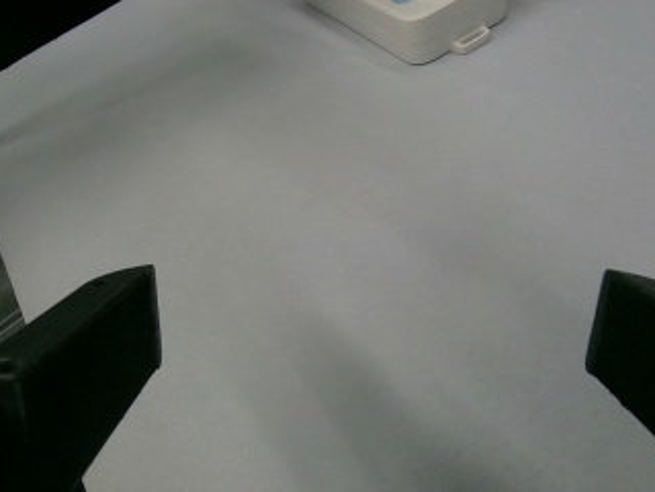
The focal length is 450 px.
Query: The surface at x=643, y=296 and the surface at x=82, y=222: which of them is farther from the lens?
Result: the surface at x=82, y=222
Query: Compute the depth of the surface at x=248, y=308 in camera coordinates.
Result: about 18.9 cm
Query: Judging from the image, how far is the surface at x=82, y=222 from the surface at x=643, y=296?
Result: about 27.5 cm
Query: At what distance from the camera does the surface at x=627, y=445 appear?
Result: about 12.2 cm
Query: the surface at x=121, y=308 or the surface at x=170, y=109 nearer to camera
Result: the surface at x=121, y=308
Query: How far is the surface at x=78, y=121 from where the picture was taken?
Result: about 34.5 cm
